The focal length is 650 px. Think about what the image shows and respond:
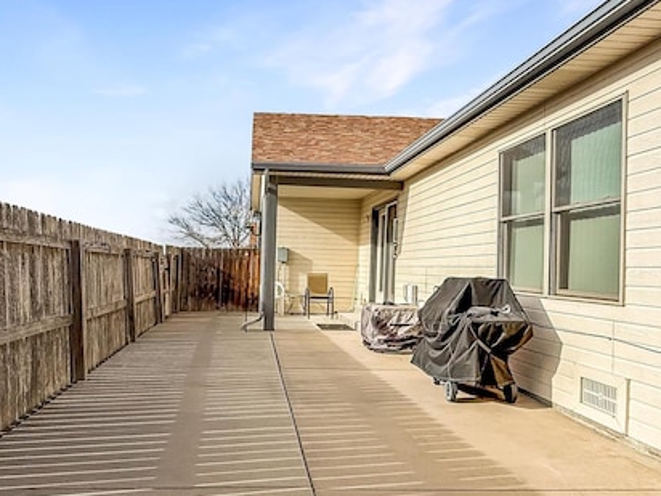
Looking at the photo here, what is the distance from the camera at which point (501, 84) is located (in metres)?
5.65

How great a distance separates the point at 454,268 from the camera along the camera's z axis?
26.7 feet

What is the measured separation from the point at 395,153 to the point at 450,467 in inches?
387

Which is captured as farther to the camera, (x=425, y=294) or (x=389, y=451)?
(x=425, y=294)

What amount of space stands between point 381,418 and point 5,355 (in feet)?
8.64

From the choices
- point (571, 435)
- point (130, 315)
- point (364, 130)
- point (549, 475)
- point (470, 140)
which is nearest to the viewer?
point (549, 475)

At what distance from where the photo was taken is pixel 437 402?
5.45m

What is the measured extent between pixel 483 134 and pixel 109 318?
4.94 metres

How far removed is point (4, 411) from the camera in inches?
169

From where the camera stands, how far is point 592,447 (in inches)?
162

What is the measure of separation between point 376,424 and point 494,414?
103cm

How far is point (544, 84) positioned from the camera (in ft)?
17.1

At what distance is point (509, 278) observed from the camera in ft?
21.1

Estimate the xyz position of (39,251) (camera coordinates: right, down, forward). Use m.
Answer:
(-2.29, 0.03, 5.15)

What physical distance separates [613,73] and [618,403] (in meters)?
2.31

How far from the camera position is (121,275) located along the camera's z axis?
8765mm

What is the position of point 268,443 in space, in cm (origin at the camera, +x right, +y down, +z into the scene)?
(-39, 124, 408)

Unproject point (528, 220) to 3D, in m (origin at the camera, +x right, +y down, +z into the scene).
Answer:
(1.86, -0.25, 6.06)

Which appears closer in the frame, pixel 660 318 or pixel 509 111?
pixel 660 318

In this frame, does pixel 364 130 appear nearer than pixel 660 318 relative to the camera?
No

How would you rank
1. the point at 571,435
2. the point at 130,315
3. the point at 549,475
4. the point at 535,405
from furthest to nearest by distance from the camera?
the point at 130,315
the point at 535,405
the point at 571,435
the point at 549,475

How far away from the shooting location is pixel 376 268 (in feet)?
44.1

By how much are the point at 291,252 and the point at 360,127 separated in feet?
10.6
